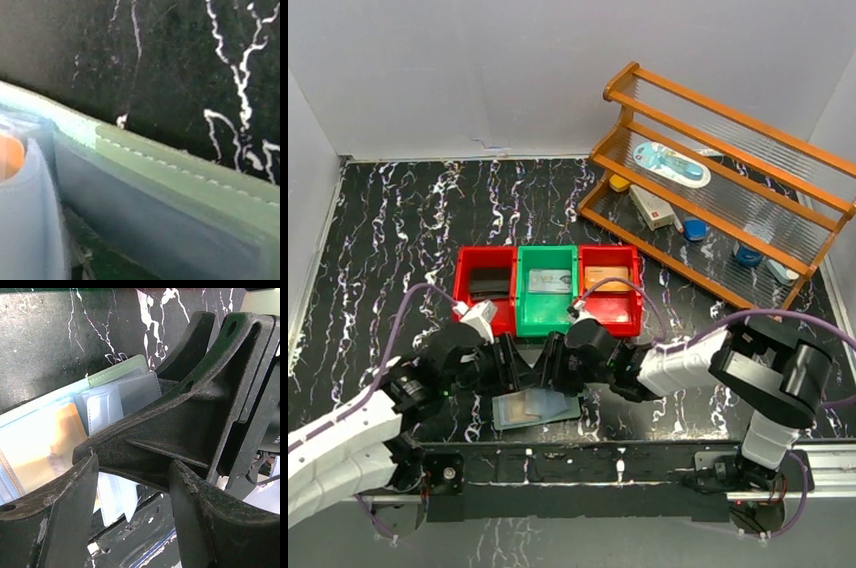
Seen from the camera, the spot at pixel (271,164) lies at a depth of 107 millimeters.
Of the two, the spot at pixel (198,145) and the spot at pixel (24,33), the farther is the spot at pixel (24,33).
The image puts the spot at pixel (36,22) at a depth of 133 millimeters.
